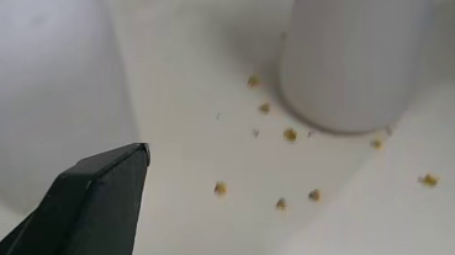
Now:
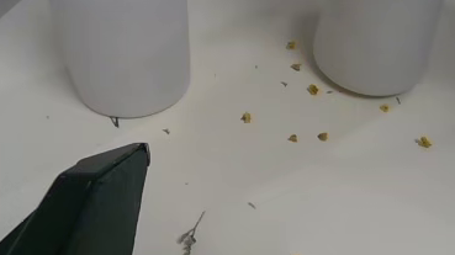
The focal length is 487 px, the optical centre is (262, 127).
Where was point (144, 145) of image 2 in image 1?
on the gripper
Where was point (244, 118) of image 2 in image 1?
[218, 190]
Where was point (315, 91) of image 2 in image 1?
[293, 137]
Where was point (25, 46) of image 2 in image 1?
out of view
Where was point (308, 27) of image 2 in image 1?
[268, 53]
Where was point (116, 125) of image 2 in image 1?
hidden
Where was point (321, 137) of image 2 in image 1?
[312, 196]
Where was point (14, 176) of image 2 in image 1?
out of view
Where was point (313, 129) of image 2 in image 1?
[301, 188]
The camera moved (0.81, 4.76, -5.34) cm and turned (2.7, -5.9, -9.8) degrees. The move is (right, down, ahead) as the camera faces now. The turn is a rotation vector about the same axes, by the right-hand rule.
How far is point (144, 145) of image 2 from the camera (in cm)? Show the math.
Same point in image 1: it moves with the camera, so can't triangulate
Depth ~ 9.7 cm
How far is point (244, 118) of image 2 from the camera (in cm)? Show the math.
Same point in image 1: (218, 190)
Lens distortion: small
With the camera's turn undone = (218, 190) rotated by (-2.7, 5.9, 9.8) degrees = (256, 209)
Disparity in y = 209 - 118 = 91 px
Pixels from centre = 209 - 127 = 82 px
Depth = (focal length * move down - pixels from centre * move ahead) / disparity = (487 * 4.76 - 82 * (-5.34)) / 91 = (2318.12 - (-437.88)) / 91 = 2756 / 91 = 30.3 cm
